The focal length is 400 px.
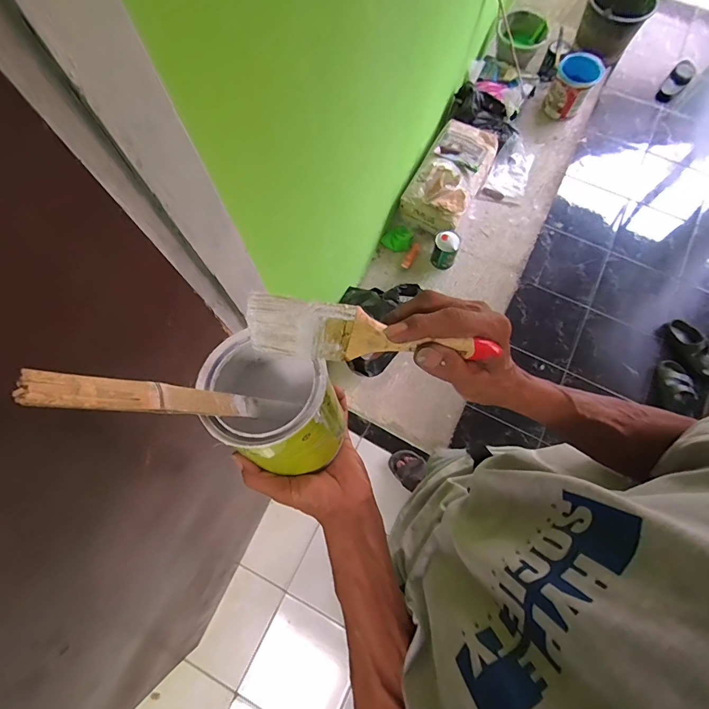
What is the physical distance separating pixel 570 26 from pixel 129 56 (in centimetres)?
272.7

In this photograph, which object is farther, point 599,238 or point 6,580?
point 599,238

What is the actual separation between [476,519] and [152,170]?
43.1cm

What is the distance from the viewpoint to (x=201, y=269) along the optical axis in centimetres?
50.2

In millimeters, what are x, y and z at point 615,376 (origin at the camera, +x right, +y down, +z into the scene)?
(986, 83, 1503)

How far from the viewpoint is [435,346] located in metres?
0.280

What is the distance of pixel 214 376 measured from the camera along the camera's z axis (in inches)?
12.95

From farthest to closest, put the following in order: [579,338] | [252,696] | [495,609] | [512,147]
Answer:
[512,147] > [579,338] > [252,696] > [495,609]

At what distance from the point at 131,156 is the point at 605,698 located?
1.525 feet

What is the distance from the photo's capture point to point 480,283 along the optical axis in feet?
5.345

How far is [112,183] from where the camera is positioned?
1.121 ft

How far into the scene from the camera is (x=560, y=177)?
6.253ft

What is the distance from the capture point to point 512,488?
13.17 inches

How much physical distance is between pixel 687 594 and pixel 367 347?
21.4cm

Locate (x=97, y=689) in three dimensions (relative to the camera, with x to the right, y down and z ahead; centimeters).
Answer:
(-51.7, 67.5, 80.1)

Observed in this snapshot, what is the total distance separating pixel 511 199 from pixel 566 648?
1.878 m

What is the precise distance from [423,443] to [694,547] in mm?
1332

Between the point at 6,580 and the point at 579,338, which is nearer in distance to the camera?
the point at 6,580

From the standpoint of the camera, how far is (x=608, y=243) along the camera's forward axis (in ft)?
5.414

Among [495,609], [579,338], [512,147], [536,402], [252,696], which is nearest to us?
[495,609]

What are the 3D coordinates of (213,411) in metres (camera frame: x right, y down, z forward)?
(-0.107, 0.044, 0.302)

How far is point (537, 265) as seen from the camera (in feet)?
5.409

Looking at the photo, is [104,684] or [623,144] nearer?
[104,684]
